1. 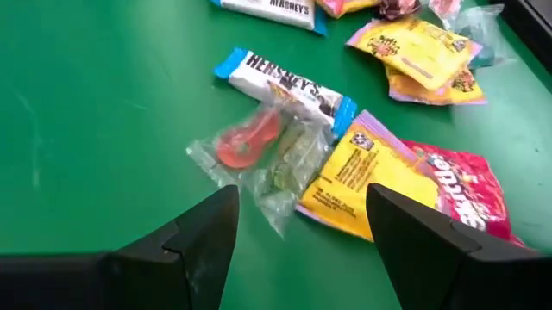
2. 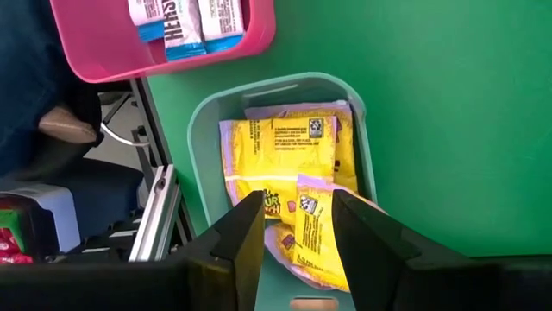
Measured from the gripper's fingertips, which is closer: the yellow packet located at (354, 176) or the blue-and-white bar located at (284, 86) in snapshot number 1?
The yellow packet.
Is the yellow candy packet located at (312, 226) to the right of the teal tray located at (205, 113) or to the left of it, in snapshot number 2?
Right.
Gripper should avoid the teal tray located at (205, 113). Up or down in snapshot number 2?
Down.
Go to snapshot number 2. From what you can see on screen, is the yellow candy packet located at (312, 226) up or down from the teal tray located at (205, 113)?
Down.
